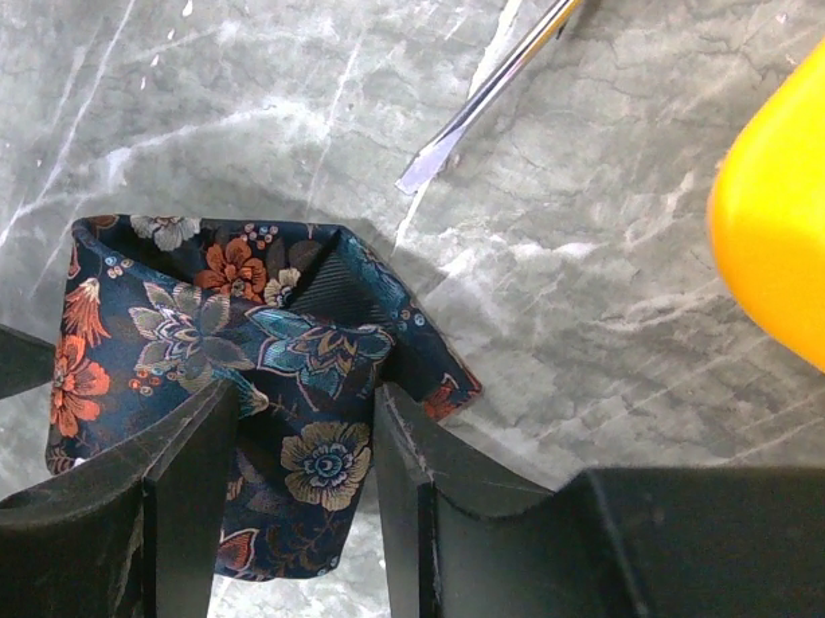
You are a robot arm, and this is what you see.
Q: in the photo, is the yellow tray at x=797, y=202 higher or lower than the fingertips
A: higher
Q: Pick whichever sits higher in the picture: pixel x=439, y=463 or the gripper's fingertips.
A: the gripper's fingertips
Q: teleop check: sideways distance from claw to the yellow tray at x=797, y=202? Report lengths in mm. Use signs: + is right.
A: +60
